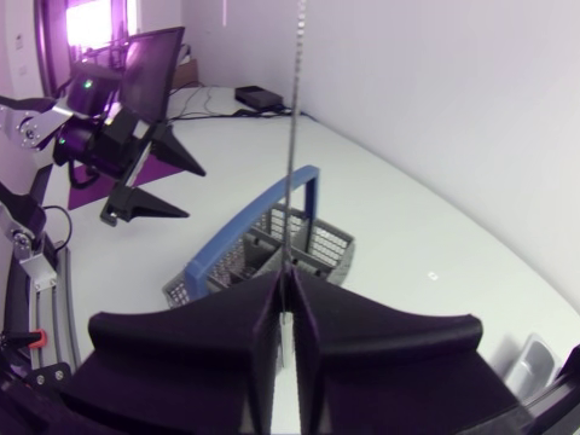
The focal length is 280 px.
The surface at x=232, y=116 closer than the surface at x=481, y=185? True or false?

false

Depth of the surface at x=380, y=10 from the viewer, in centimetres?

Close to 58.8 cm.

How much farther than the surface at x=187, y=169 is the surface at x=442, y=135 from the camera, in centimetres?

Around 26.9 cm, I think.

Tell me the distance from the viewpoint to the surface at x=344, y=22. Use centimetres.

Its depth is about 70.9 cm.

